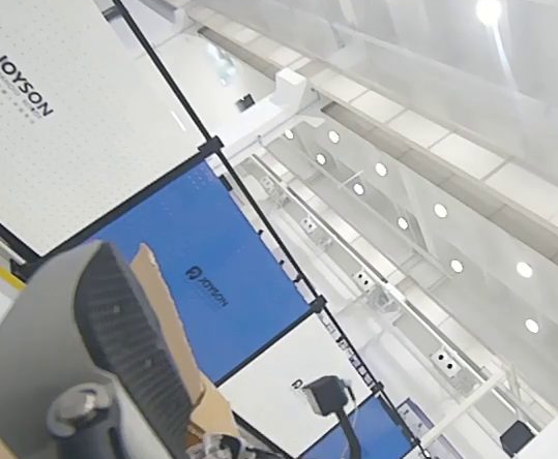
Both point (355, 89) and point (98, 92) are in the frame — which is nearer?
point (98, 92)

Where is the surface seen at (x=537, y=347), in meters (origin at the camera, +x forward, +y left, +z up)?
(7.815, -4.432, -2.050)

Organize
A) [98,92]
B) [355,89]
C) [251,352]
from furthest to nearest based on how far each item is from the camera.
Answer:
[355,89], [251,352], [98,92]

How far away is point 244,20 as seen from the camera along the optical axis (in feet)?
37.181

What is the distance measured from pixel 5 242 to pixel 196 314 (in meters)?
1.126

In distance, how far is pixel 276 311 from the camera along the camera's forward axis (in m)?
3.555

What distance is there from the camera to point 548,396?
23.740ft

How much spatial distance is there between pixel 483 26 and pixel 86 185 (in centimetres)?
639.3

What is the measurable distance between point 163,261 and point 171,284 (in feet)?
0.590

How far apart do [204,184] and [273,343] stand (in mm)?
1421

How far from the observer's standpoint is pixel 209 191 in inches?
113.67

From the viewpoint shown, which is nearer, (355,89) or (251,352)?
(251,352)

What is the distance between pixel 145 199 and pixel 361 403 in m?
2.957

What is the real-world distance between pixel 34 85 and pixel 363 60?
7.857m

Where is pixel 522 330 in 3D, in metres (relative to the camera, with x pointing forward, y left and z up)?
(8.071, -4.265, -1.783)

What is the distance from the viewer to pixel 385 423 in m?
4.928

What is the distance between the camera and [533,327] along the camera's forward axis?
26.609 feet

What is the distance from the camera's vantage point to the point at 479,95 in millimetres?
7495

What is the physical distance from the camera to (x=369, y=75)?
30.686 ft

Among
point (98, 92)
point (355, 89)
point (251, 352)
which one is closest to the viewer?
point (98, 92)

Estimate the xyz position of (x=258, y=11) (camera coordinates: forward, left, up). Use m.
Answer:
(11.168, 0.430, 4.737)

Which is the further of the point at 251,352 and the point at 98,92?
the point at 251,352

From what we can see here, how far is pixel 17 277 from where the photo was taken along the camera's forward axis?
2.628 metres
